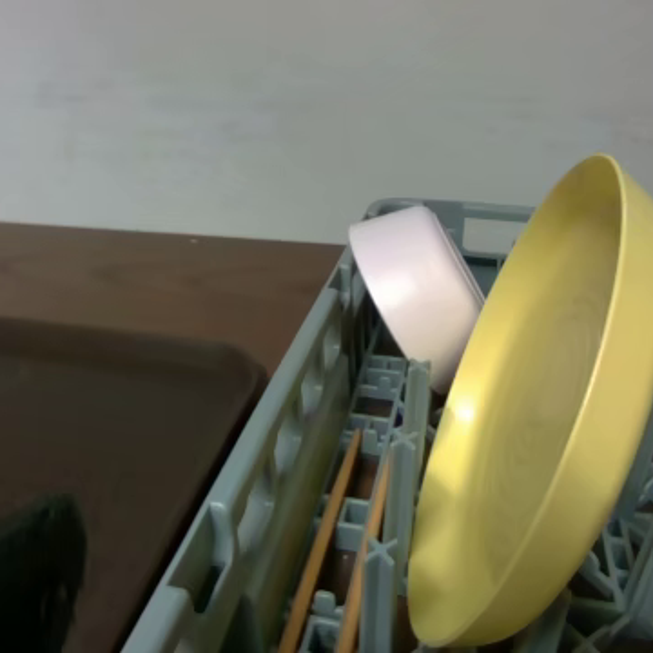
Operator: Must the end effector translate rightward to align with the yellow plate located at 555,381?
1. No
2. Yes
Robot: 2
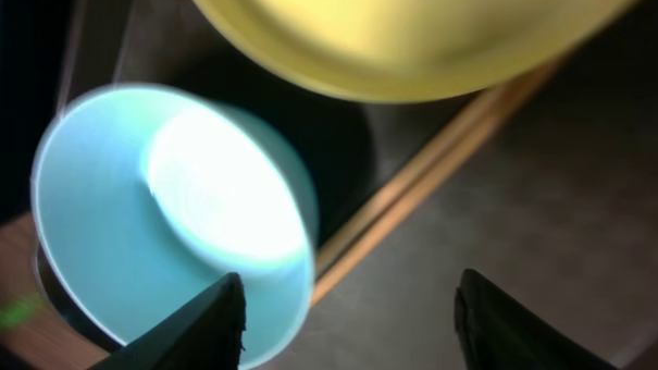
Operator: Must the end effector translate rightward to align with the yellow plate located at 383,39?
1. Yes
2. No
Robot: 1
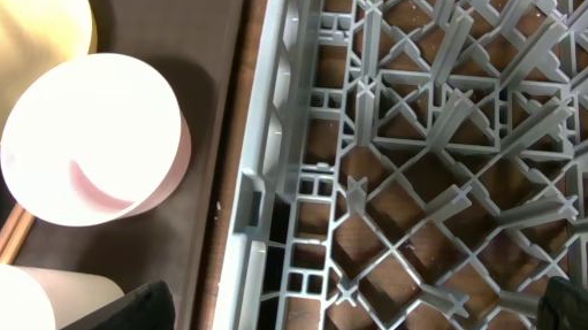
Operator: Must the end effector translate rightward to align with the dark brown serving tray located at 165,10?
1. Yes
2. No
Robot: 2
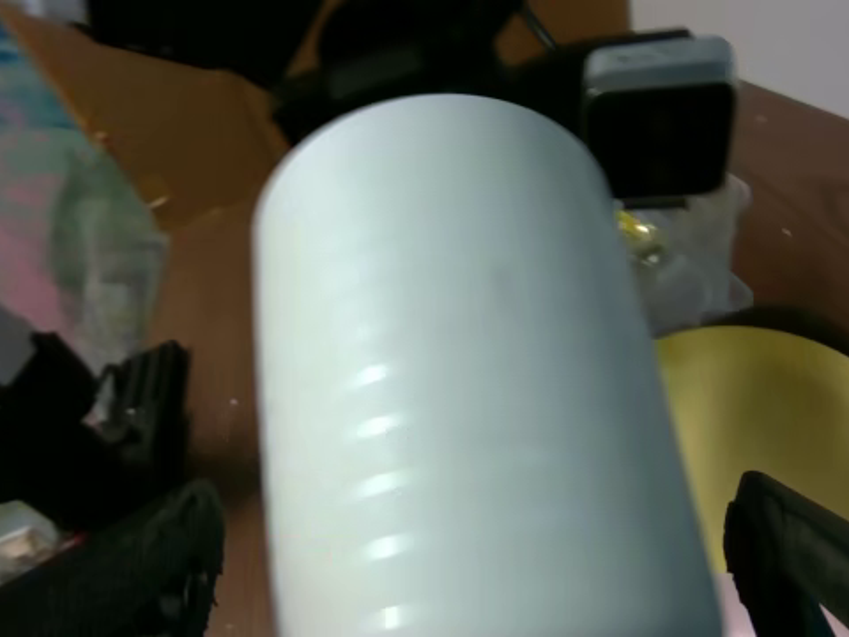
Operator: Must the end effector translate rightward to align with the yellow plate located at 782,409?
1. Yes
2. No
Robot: 1
